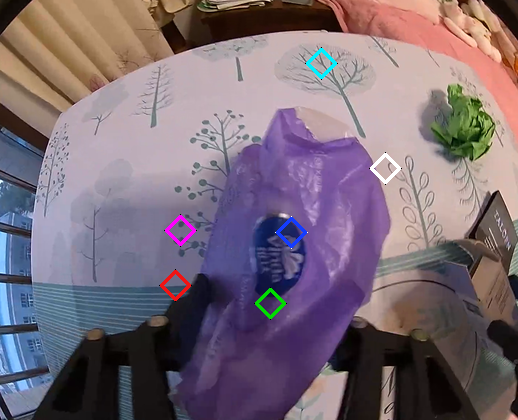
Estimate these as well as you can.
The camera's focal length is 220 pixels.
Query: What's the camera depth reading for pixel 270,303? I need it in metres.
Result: 0.077
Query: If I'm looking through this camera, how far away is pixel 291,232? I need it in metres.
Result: 0.084
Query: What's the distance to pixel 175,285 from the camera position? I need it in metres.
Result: 0.134
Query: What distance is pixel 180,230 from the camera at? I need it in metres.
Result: 0.144
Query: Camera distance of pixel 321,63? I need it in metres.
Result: 0.174
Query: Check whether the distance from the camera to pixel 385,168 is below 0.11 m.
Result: Nope.
